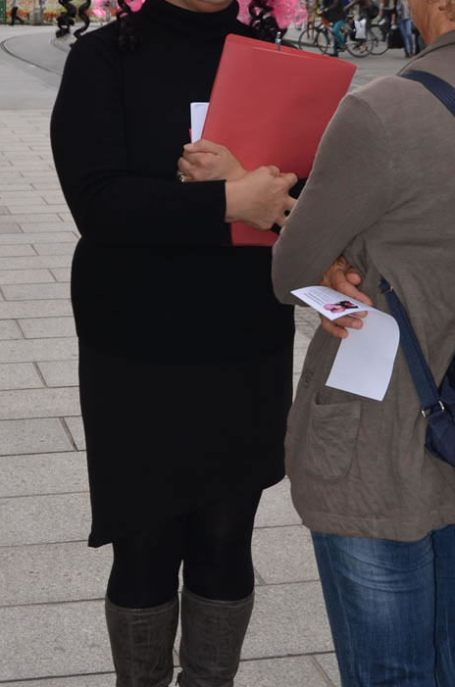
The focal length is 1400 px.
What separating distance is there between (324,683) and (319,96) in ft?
5.09

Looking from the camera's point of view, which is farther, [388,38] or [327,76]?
[388,38]

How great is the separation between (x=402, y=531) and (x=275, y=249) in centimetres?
42

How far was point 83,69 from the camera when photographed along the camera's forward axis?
2353 millimetres

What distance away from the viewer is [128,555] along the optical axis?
258 centimetres

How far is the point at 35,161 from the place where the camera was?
13.2 meters

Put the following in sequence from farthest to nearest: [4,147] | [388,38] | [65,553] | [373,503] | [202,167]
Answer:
[388,38]
[4,147]
[65,553]
[202,167]
[373,503]

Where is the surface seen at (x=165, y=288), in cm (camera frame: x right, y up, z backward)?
(-11, 9, -241)

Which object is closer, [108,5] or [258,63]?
[258,63]

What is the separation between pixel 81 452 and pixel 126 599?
7.57 ft

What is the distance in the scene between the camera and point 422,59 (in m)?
1.88

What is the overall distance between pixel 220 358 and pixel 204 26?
1.92 feet

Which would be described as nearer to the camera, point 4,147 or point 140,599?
point 140,599

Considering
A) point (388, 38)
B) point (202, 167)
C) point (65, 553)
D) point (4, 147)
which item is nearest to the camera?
point (202, 167)

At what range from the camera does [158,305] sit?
2.42 meters

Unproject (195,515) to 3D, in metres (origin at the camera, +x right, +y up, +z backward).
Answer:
(-0.06, -0.32, -2.62)

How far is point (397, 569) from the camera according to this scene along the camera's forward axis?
1.96 meters

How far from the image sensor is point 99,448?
2535mm

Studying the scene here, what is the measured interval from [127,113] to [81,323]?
1.30ft

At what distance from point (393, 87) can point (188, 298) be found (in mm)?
696

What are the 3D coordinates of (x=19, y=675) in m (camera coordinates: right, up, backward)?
(-0.48, -0.77, -3.25)

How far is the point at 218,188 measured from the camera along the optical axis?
2.26 meters

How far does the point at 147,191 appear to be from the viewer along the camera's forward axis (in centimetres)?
228
